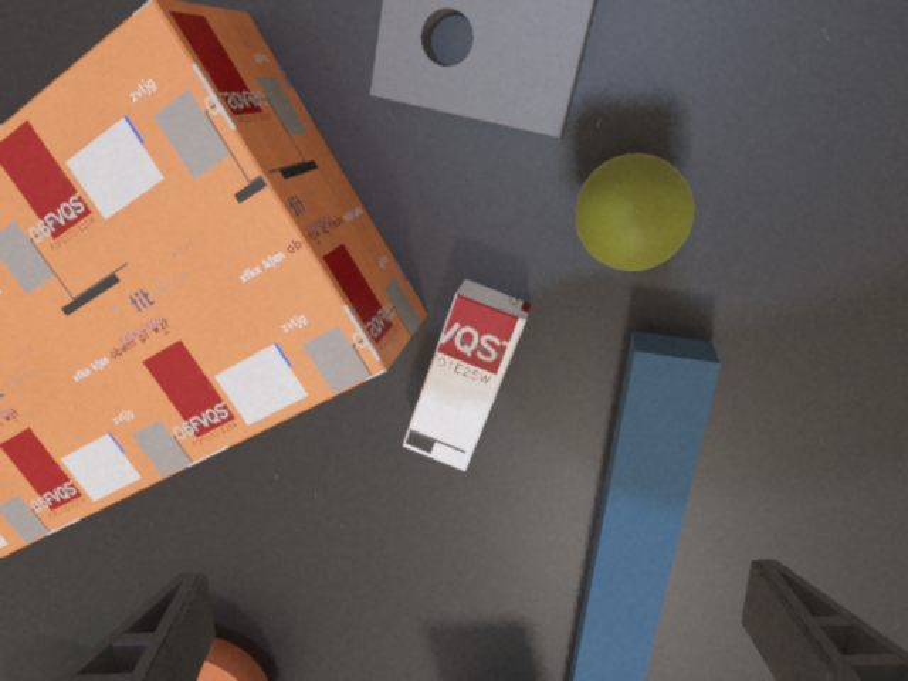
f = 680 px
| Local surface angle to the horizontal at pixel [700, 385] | 0° |
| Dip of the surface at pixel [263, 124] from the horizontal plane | 90° |
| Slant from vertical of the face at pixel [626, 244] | 68° |
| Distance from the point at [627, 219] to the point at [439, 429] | 5 in |
